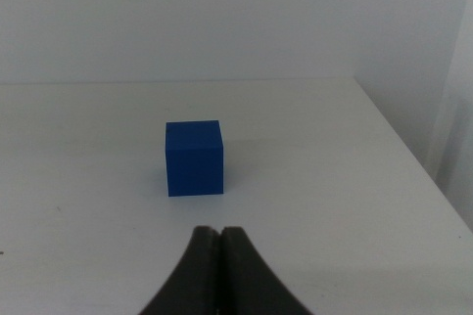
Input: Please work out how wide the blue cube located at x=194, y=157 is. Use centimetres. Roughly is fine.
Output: 5
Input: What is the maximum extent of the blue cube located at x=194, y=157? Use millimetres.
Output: 70
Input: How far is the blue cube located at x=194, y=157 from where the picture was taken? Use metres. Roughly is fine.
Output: 0.38
